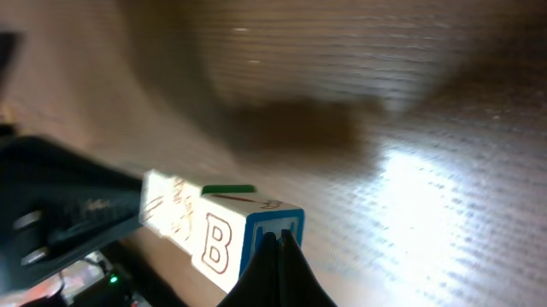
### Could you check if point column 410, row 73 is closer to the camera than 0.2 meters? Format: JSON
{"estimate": true}

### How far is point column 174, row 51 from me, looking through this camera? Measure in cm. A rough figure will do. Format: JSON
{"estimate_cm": 19}

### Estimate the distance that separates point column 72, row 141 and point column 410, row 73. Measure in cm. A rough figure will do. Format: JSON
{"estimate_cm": 48}

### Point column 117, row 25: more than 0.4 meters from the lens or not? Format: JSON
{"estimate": false}

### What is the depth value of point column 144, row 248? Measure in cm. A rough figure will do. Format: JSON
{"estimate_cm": 38}

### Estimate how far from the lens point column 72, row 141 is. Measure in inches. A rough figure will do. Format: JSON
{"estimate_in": 17}

